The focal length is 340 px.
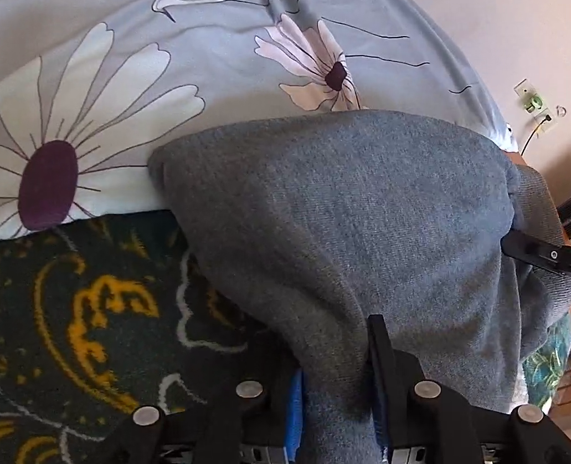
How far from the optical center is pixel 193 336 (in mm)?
143

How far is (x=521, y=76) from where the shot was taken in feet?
3.894

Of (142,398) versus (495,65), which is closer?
(142,398)

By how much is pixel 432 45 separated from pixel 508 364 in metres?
0.453

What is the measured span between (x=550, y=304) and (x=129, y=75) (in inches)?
12.34

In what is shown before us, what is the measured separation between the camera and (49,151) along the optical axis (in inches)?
4.86

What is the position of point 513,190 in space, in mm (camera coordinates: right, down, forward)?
(160, -30, 202)

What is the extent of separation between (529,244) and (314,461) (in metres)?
0.195

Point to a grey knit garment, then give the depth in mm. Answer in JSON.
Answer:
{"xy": [360, 222], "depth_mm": 143}

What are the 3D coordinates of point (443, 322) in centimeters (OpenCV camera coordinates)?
(7.1, 4.2, 13.9)

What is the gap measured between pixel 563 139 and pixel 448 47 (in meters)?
1.208

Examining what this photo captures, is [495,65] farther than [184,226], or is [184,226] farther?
[495,65]

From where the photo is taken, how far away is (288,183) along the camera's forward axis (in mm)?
136

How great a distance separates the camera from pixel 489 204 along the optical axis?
0.598ft

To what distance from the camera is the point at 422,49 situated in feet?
1.269

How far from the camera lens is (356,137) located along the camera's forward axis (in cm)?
16.2

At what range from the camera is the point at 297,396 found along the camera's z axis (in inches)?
3.47

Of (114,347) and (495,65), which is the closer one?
(114,347)
